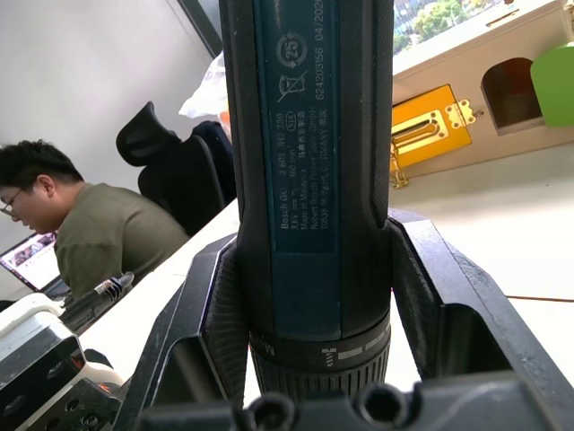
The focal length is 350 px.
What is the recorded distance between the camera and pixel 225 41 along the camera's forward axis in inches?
2.74

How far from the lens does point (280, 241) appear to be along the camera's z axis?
7.3 cm

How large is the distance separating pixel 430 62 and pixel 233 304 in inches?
12.24

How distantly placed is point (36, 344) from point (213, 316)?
100 mm

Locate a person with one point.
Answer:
[82, 225]

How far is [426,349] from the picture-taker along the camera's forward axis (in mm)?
65

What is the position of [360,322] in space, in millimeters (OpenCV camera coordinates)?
(16, 24, 79)

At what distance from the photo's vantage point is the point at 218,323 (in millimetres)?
67

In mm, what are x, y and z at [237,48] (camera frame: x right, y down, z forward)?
(-10, -31, 67)

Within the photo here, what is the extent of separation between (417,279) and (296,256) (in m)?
0.024

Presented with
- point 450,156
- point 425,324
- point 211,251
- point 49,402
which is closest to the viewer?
point 425,324

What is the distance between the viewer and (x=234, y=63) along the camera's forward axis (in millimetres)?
69

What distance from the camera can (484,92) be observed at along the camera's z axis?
305 mm

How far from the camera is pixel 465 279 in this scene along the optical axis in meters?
0.063

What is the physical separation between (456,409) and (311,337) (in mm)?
37

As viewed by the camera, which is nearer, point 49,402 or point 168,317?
point 168,317

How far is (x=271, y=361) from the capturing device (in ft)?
0.297

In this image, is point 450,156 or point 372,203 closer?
point 372,203
